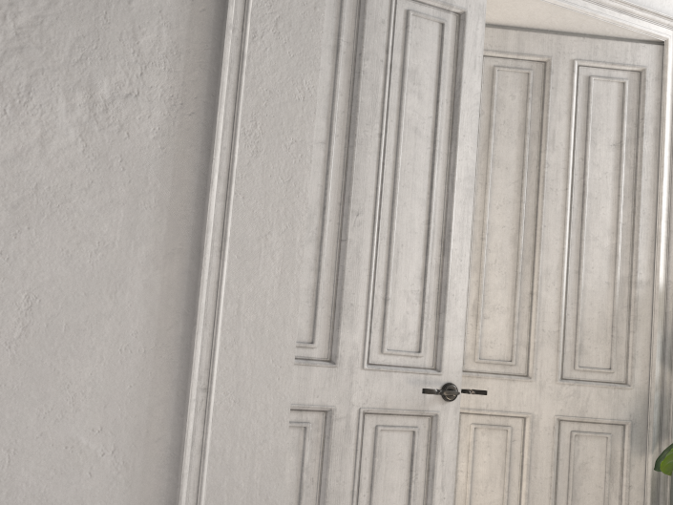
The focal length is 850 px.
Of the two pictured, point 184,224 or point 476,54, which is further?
point 476,54

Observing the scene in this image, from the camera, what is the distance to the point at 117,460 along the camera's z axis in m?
2.98

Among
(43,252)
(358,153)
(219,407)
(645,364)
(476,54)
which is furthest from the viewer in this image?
(645,364)

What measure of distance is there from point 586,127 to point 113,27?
7.69 feet

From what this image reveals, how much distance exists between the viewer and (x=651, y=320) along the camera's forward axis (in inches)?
161

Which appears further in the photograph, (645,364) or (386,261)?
(645,364)

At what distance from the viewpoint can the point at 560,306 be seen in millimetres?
4071

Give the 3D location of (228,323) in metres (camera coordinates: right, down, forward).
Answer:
(-0.40, 0.26, 3.18)

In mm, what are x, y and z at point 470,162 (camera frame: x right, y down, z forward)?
(590, -395, 3718)

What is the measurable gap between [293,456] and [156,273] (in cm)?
89

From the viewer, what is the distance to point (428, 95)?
3.68 m

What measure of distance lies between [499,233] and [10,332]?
2300 millimetres

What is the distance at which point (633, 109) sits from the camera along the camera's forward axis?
4231mm

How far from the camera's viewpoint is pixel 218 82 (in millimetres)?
3228

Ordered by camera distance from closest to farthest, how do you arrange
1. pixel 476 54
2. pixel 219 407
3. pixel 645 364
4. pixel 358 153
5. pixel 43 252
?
pixel 43 252
pixel 219 407
pixel 358 153
pixel 476 54
pixel 645 364

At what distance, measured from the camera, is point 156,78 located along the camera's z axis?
315cm

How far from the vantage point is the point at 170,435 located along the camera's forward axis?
3058mm

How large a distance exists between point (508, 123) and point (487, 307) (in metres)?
0.93

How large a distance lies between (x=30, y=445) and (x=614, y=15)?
127 inches

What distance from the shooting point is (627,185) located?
418 cm

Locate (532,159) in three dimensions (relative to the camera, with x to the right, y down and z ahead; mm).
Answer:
(974, -461, 4183)

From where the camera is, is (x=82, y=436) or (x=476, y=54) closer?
(x=82, y=436)

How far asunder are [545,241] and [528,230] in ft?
0.33
